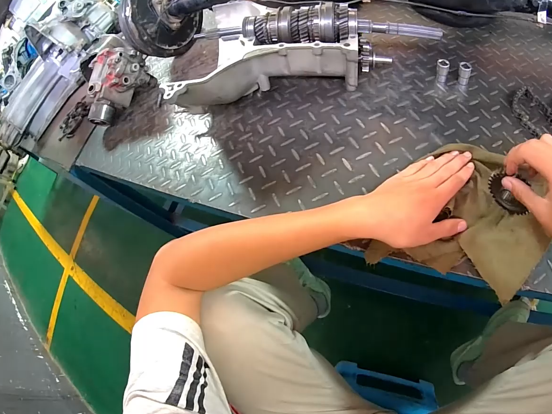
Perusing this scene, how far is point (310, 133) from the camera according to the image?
43.9 centimetres

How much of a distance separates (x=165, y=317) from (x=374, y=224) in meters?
0.248

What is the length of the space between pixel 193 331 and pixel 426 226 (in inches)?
11.18

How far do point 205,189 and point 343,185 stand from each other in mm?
222

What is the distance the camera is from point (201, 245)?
32.8 cm

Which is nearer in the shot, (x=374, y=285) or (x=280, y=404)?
(x=280, y=404)

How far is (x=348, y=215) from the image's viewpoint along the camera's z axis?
0.959 feet

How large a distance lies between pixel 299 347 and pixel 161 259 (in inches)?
8.89

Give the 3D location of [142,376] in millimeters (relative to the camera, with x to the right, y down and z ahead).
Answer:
(-142, 174, 241)

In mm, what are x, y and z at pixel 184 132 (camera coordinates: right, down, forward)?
(-185, -149, 551)

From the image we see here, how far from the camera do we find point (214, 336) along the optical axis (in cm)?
32.7

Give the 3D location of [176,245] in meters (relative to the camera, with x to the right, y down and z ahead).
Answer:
(-0.126, 0.049, 0.352)

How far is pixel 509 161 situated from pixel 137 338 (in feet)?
1.501

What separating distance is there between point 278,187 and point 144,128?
0.389 m

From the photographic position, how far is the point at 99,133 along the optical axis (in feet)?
2.211

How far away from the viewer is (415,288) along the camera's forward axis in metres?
0.693

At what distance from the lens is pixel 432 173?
0.329 m

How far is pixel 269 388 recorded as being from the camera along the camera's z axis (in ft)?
1.118

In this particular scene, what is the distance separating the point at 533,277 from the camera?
247mm
